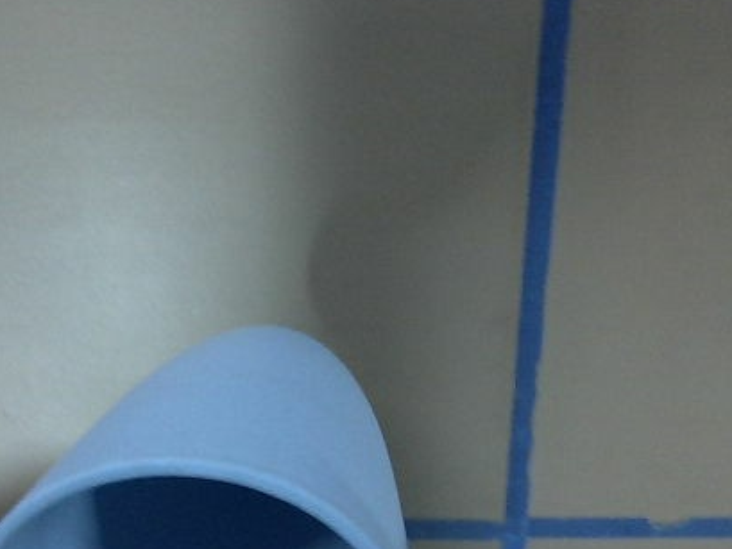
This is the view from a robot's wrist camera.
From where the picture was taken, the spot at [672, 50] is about 0.294 meters away.
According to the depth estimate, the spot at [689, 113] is 0.298 meters from the camera.
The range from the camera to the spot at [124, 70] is 0.297 meters.
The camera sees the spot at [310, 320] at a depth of 0.318 meters.
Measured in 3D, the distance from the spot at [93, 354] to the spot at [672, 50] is 0.240 meters.
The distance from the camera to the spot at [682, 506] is 0.333 meters.
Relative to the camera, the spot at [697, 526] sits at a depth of 0.335 meters.
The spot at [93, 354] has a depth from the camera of 0.322 meters.
